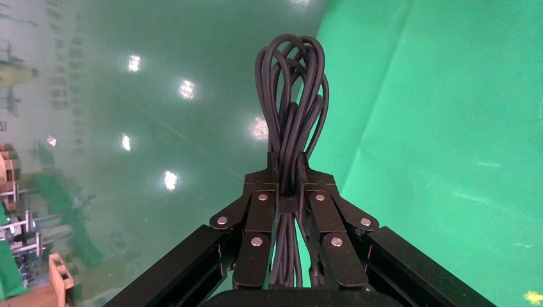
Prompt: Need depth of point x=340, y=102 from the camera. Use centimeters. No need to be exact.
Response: about 38 centimeters

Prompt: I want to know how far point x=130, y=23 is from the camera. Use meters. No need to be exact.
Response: about 0.66 meters

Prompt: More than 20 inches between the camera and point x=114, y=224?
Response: yes

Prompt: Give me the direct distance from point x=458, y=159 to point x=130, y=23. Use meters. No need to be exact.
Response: about 0.72 meters

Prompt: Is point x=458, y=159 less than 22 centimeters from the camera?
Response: no

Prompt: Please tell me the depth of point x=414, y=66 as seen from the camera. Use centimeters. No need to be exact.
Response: about 32 centimeters

